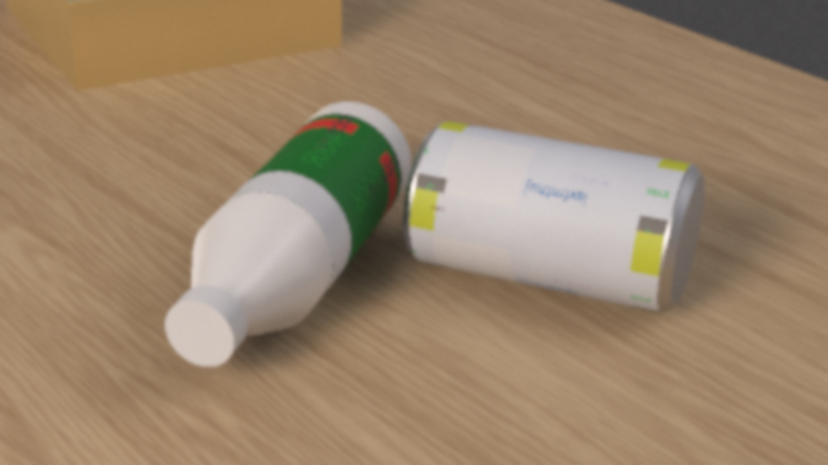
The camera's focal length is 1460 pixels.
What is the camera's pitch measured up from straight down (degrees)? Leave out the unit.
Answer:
62
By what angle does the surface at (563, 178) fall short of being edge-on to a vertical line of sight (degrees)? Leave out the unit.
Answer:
57
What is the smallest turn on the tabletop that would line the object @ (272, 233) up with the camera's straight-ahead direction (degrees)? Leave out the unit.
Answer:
18
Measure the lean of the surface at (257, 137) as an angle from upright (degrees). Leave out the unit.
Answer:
90
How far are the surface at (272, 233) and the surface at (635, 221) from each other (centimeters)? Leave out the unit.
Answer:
15.2
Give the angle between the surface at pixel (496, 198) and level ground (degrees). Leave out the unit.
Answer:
59
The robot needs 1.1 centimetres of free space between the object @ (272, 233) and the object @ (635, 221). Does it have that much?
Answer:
yes
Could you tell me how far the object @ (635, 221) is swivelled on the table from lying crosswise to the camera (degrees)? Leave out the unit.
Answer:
21
